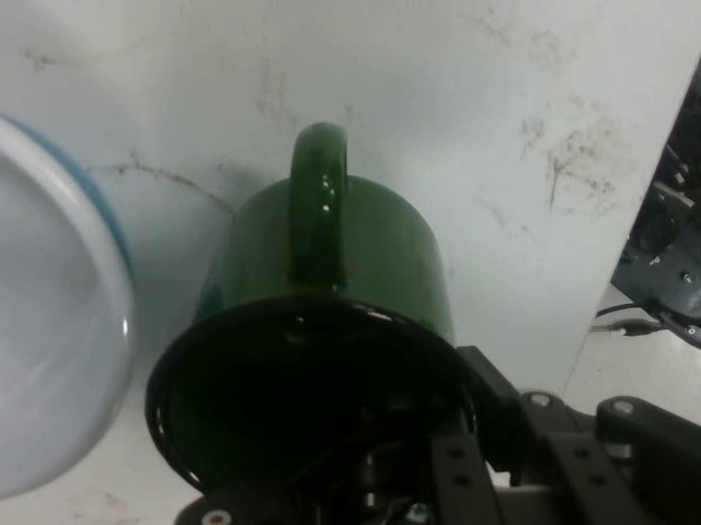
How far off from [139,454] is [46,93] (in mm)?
166

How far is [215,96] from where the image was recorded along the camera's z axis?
256 mm

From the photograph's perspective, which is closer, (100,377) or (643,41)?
(100,377)

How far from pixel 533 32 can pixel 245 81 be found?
111 mm

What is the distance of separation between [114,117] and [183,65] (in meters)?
0.034

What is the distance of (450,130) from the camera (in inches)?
10.41

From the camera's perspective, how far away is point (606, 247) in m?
0.285

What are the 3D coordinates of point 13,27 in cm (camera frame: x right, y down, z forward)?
(-12.3, -8.6, 24.4)

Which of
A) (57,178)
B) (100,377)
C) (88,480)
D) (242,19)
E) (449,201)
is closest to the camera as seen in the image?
(57,178)

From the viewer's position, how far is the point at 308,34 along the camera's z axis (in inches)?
9.81

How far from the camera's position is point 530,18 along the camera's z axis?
9.87 inches

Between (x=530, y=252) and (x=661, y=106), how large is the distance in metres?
0.076

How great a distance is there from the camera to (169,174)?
0.872ft

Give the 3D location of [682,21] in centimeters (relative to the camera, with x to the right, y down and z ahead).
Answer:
(12.6, -9.2, 25.3)

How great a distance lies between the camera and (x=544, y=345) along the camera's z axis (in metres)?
0.301

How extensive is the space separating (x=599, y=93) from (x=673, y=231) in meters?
0.486

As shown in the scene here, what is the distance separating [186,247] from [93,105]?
0.214ft

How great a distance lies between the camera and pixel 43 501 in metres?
0.319

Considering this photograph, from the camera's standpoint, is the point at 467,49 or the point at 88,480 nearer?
the point at 467,49

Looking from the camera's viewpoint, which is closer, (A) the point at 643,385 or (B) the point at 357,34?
(B) the point at 357,34

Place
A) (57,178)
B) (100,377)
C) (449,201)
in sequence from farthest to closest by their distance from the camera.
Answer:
1. (449,201)
2. (100,377)
3. (57,178)

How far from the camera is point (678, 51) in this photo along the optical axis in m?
0.258

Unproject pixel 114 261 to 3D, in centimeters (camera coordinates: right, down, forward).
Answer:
(-7.3, 0.0, 20.5)
